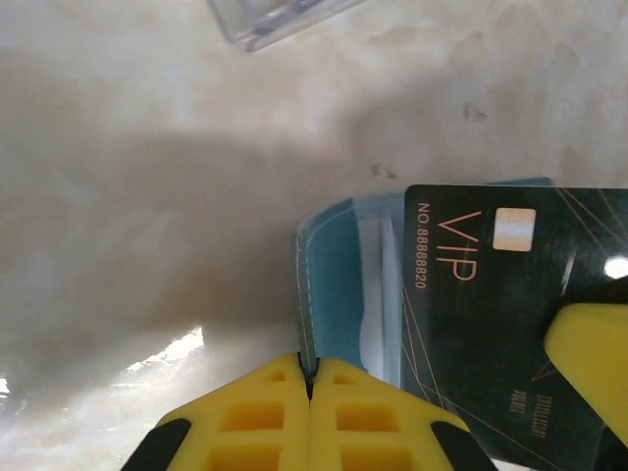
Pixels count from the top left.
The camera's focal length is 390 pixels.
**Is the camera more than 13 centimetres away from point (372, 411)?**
Nope

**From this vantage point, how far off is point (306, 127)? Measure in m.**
Approximately 0.12 metres

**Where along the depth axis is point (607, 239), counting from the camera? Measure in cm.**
Approximately 9 centimetres

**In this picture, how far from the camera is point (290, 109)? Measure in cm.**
Approximately 12 centimetres

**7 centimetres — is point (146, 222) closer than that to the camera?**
Nope

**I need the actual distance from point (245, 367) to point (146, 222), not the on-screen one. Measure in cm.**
Approximately 6 centimetres

